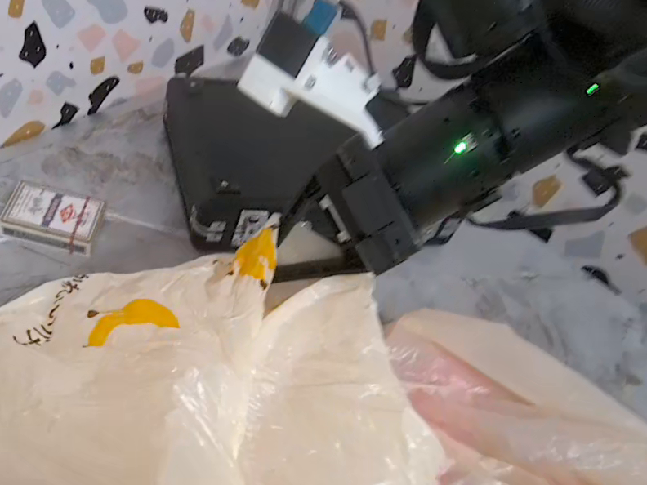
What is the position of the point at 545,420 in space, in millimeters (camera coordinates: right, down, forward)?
(137, 110, 388)

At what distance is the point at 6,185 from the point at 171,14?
0.993 feet

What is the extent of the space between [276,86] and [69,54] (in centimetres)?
38.3

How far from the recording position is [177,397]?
20.0 cm

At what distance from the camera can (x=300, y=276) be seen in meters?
0.34

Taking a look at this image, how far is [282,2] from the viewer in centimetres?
83.7

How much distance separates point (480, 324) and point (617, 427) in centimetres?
10.3

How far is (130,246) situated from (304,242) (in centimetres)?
24.6

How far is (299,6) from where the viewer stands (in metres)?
0.86

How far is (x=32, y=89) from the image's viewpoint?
0.56m

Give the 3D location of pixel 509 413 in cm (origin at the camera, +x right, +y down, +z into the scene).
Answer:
(11.7, 10.9, 39.4)

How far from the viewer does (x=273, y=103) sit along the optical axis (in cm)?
32.6

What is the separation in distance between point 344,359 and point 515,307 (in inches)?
16.91

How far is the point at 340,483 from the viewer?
0.23 metres

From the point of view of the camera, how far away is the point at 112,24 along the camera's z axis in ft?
2.02

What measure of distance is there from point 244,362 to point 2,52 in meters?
0.46

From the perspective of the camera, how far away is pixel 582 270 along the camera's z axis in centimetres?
78.7

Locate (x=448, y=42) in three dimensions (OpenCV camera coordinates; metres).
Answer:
(0.055, -0.089, 0.300)
